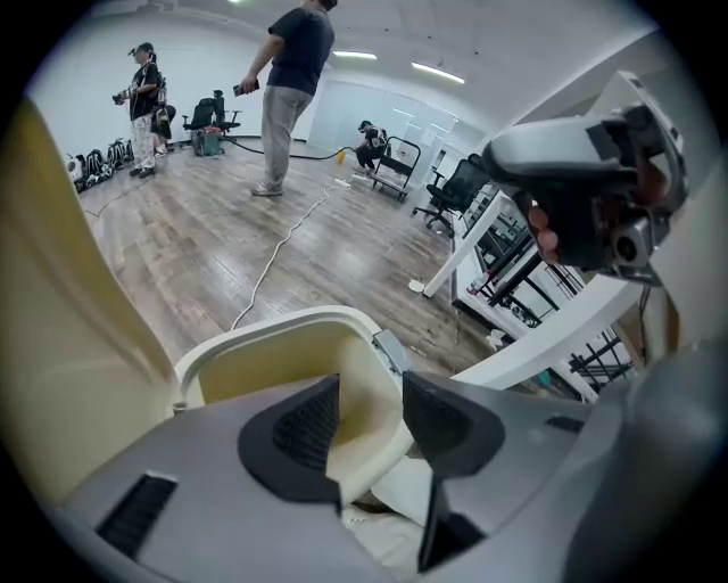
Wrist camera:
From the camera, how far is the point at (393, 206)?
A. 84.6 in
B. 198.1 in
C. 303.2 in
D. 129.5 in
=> A
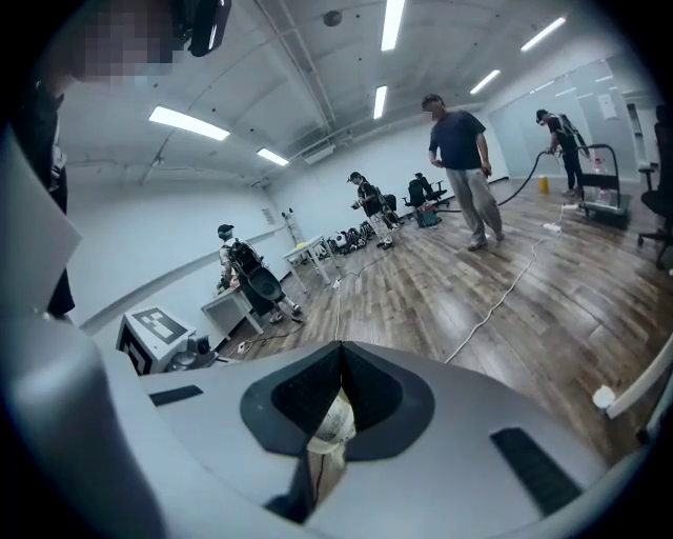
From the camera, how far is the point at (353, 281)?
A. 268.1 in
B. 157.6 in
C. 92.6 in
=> C
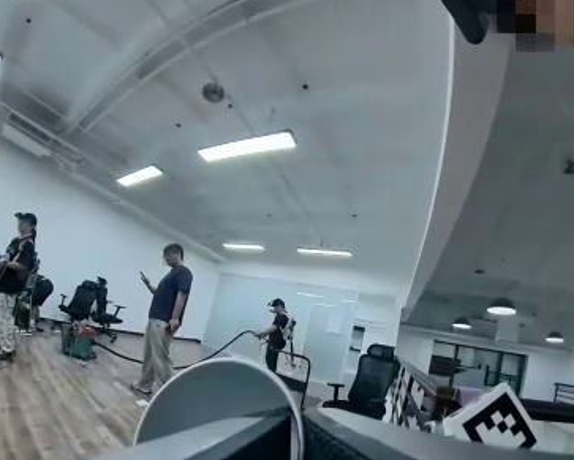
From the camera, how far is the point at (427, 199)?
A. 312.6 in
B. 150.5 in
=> B
